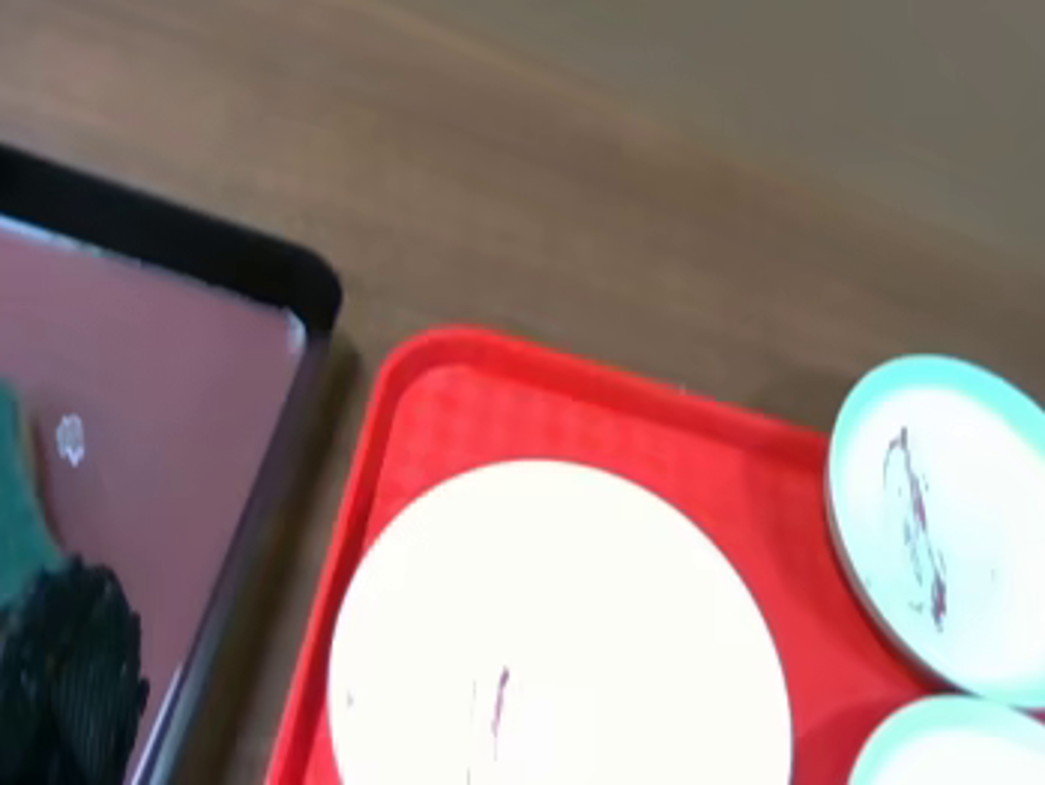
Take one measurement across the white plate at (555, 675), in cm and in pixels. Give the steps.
Actual span: about 17.7 cm
Edges: (336, 635), (768, 635)
Span in the image = 768 - 336 = 432 px
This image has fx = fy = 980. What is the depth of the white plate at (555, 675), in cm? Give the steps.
Depth = focal length * actual span / span in the image = 980 * 17.7 / 432 = 40.2 cm
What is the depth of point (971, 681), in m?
0.454
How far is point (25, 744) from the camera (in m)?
0.078
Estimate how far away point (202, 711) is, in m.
0.328
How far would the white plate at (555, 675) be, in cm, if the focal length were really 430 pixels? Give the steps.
Depth = focal length * actual span / span in the image = 430 * 17.7 / 432 = 17.6 cm
